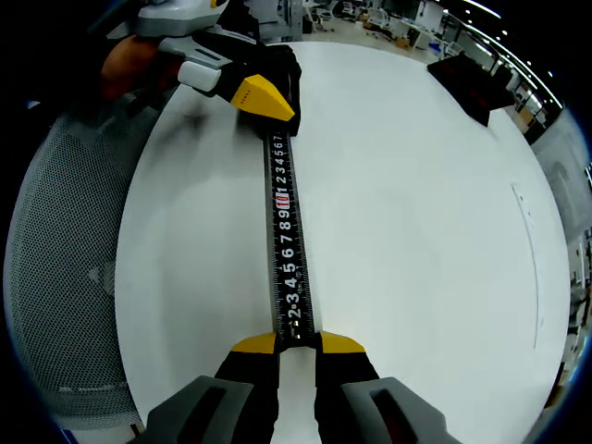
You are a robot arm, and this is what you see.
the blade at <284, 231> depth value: 126mm.
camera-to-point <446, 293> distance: 130mm.
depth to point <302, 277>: 117mm.
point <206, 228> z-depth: 149mm.
